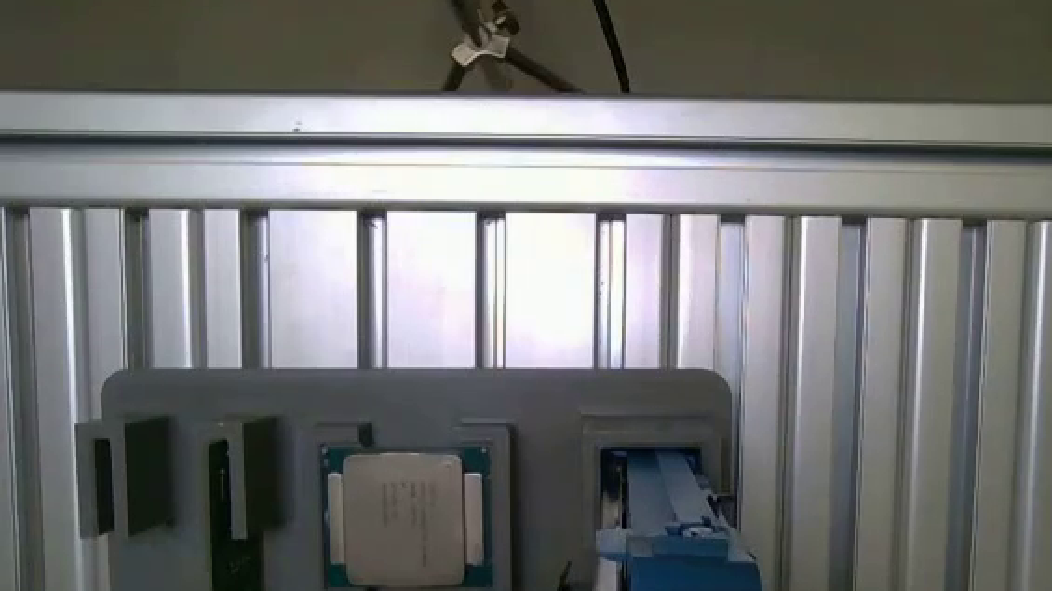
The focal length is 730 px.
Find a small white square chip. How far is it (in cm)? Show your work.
Position in the image: (403, 498)
Endpoints: (404, 453), (404, 586)
Apparent size = 586 - 453 = 133 px
Real size ~ 4.2 cm
Depth = focal length * real size / apparent size = 730 * 4.2 / 133 = 23.1 cm
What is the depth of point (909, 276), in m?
0.24
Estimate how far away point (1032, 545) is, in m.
0.25
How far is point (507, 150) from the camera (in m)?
0.24
